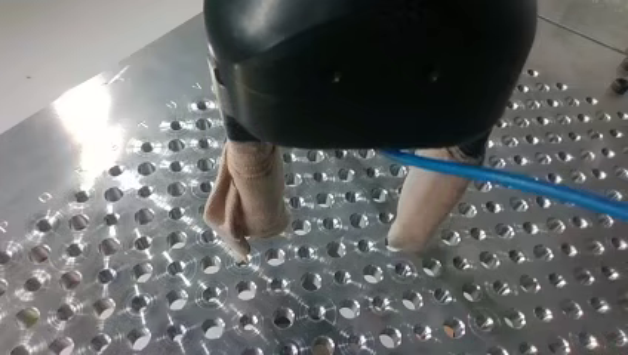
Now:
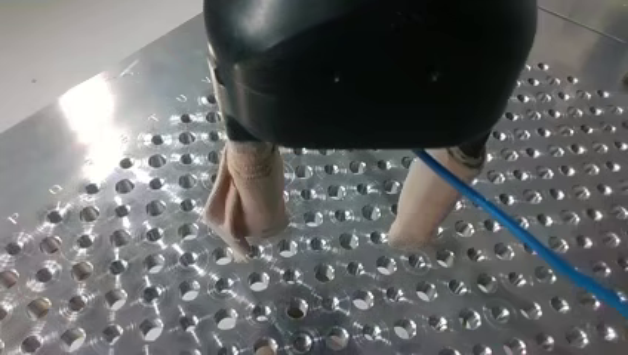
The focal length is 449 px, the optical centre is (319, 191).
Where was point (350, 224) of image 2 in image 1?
[338, 232]
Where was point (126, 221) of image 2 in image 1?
[115, 229]
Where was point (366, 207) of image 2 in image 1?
[354, 215]
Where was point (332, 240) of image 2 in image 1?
[320, 248]
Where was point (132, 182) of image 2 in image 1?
[121, 190]
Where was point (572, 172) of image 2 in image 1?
[559, 180]
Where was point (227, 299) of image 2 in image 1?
[214, 308]
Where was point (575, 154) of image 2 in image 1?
[562, 162]
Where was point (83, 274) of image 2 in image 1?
[72, 283]
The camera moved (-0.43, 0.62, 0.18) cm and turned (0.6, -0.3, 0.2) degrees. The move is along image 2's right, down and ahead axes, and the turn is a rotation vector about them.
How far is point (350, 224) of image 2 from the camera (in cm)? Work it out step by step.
Same point in image 1: (338, 232)
Lens distortion: small
Corrected for the turn = (338, 232) rotated by (-0.6, 0.3, -0.2) degrees = (341, 237)
Parallax in y = 237 - 224 = 13 px
Pixels from centre = 237 - 191 = 46 px
Depth = (focal length × move down - pixels from centre × move ahead) / parallax = (449 × 0.62 - 46 × 0.18) / 13 = (278.38 - 8.28) / 13 = 270.1 / 13 = 20.8 cm
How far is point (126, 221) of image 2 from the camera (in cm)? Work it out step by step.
Same point in image 1: (115, 229)
Lens distortion: small
Corrected for the turn = (115, 229) rotated by (-0.6, 0.3, -0.2) degrees = (118, 234)
Parallax in y = 234 - 221 = 13 px
Pixels from centre = 234 - 191 = 43 px
Depth = (focal length × move down - pixels from centre × move ahead) / parallax = (449 × 0.62 - 43 × 0.18) / 13 = (278.38 - 7.74) / 13 = 270.64 / 13 = 20.8 cm
